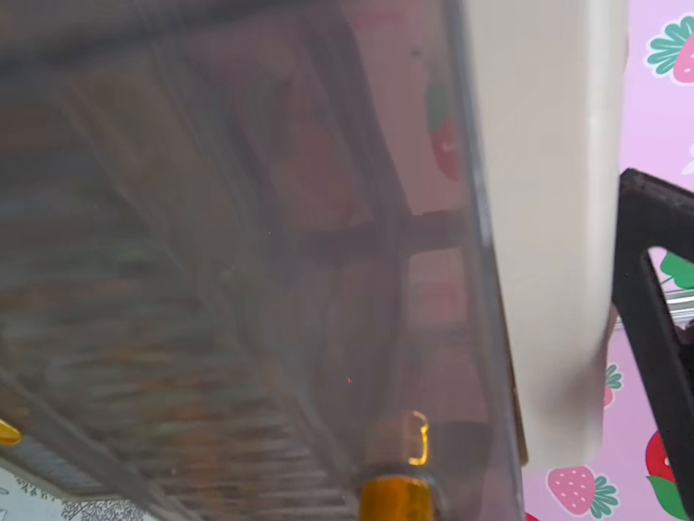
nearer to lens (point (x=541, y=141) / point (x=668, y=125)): point (x=541, y=141)
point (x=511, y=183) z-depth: 3.0 inches
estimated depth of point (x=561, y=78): 2.6 inches
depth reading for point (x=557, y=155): 2.8 inches
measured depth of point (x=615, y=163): 2.9 inches
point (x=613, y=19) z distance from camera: 2.5 inches
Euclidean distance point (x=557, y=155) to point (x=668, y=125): 21.3 inches
